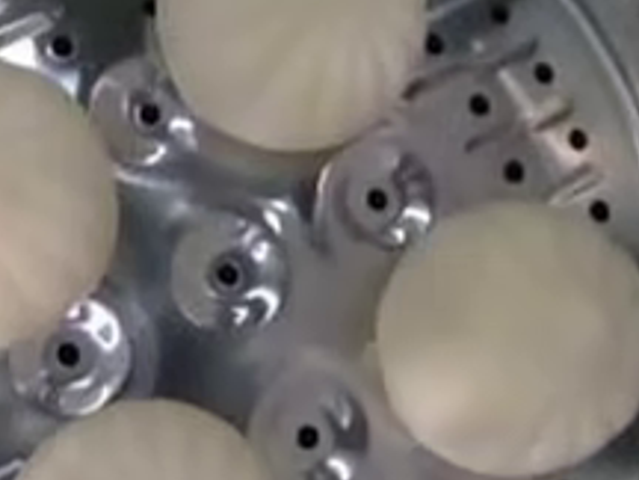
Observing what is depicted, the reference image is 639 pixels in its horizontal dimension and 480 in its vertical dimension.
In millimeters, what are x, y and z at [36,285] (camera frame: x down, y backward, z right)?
(12, -240, -72)

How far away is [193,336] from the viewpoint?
275 millimetres

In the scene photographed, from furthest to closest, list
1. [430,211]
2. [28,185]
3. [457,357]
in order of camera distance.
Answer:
[430,211] → [457,357] → [28,185]

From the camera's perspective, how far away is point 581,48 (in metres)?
0.324

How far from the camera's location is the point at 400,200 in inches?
11.86

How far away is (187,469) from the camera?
232mm

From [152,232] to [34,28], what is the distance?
0.069 metres

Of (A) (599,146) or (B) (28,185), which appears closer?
(B) (28,185)

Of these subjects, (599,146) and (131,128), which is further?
(599,146)

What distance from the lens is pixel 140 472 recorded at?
0.749ft

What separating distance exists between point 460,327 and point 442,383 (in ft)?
0.053

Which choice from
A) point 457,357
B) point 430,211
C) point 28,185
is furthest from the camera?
point 430,211

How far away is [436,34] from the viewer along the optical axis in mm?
315

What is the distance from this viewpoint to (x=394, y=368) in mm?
277

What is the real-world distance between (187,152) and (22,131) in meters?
0.060

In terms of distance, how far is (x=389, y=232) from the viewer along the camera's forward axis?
0.978 feet

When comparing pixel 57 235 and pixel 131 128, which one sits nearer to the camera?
pixel 57 235

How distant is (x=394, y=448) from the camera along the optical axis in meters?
0.286

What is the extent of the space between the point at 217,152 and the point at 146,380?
7.0 cm

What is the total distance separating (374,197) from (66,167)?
3.88 inches

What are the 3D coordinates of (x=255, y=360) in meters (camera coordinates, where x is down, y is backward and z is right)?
(0.035, -0.279, -0.019)

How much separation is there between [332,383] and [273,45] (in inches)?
3.80

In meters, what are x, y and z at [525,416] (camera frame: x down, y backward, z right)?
(0.047, -0.264, 0.053)
